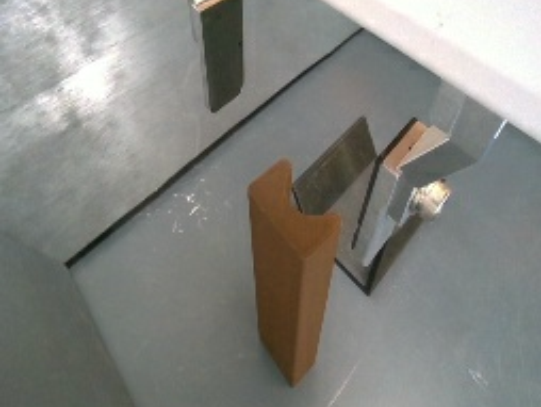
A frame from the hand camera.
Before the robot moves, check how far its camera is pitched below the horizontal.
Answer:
approx. 49 degrees
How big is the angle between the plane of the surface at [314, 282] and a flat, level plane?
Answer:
approx. 90 degrees
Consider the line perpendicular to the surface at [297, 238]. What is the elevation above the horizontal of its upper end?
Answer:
approx. 87 degrees
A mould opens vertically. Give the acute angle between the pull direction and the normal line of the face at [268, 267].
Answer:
approx. 90 degrees
